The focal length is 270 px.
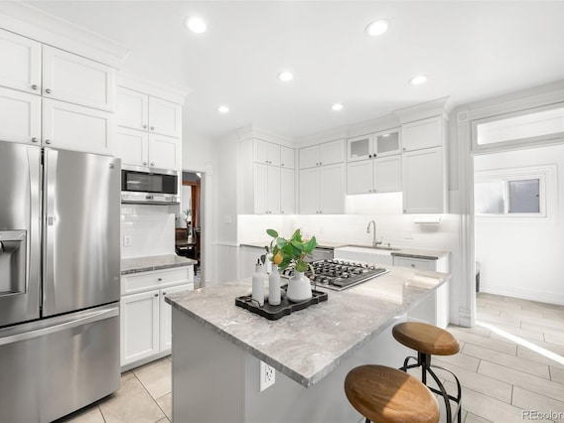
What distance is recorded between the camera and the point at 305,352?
936 millimetres

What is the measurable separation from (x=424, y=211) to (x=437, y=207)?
0.15 meters

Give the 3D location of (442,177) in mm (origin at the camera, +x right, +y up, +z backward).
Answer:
(2016, 435, -3489)

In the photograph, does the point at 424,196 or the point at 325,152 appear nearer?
the point at 424,196

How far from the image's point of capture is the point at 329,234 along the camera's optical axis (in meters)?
4.97

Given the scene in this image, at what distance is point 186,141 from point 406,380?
13.8 ft

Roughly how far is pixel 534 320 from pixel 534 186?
2.22 m

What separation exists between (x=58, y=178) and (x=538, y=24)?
364cm

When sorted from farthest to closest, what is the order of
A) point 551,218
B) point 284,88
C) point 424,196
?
1. point 551,218
2. point 424,196
3. point 284,88

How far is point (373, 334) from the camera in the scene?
1138mm

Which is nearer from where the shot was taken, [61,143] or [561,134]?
[61,143]

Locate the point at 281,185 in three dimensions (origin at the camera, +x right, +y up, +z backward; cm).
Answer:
(-3, 47, -477)

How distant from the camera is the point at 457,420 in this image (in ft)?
5.86

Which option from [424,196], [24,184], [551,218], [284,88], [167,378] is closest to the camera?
[24,184]

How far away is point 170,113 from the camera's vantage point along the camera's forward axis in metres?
2.91

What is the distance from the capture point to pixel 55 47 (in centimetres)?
186

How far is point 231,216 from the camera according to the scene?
4505mm

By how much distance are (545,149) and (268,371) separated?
224 inches

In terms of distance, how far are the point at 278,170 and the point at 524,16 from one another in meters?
3.32

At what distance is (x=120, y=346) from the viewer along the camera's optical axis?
2.20m

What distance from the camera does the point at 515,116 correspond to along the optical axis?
324 centimetres

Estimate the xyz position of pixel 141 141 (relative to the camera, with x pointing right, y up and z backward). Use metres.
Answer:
(-1.47, 0.73, -2.69)

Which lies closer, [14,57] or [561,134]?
[14,57]
